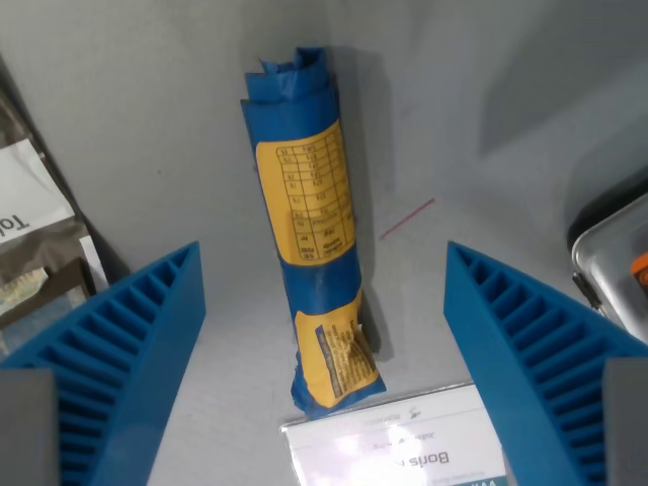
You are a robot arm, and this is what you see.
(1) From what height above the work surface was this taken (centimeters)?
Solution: 24.2 centimeters
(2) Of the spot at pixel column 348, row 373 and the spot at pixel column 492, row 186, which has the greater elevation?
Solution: The spot at pixel column 348, row 373
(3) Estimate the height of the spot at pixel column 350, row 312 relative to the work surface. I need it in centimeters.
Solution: 2.9 centimeters
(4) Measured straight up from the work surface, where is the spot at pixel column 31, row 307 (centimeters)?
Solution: 1.6 centimeters
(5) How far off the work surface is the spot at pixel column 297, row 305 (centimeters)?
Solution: 2.7 centimeters
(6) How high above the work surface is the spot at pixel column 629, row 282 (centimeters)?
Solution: 2.2 centimeters
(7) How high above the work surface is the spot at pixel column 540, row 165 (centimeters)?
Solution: 0.0 centimeters
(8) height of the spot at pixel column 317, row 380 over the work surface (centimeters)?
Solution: 3.1 centimeters
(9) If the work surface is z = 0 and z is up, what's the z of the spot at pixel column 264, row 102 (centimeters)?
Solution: 2.4 centimeters
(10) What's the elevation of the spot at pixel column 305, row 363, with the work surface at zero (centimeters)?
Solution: 2.8 centimeters
